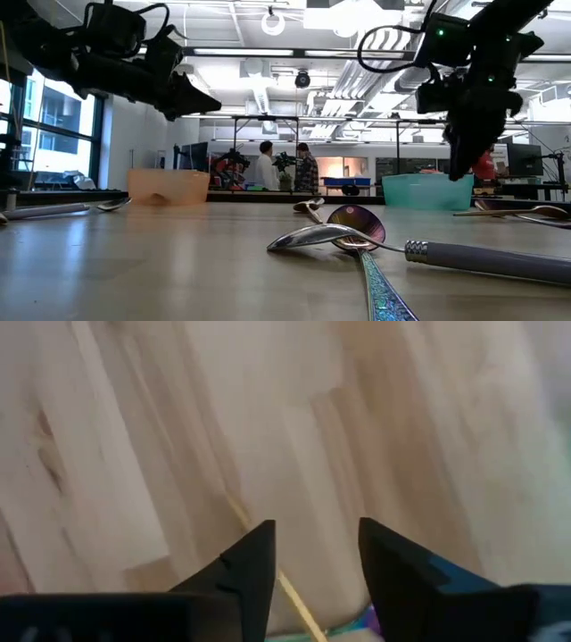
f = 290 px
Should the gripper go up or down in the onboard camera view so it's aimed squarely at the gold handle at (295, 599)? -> down
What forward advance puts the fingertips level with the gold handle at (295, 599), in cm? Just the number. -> 3.5
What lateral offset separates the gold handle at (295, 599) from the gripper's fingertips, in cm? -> left: 0.8
